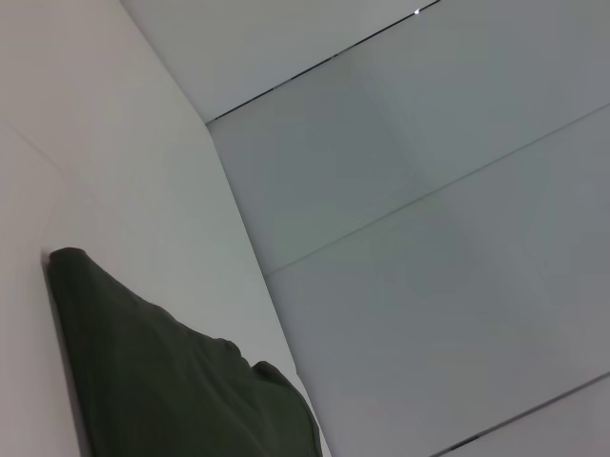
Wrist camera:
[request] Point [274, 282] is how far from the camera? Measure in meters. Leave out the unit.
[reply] 1.044
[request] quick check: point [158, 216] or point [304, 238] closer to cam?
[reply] point [158, 216]
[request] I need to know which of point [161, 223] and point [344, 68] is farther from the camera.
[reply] point [344, 68]
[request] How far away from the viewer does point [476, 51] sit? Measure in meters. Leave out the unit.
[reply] 1.133
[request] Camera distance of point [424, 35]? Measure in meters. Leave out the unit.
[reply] 1.180
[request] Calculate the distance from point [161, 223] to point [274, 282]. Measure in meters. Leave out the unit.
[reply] 0.459
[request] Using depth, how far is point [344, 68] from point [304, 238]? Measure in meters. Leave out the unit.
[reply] 0.386
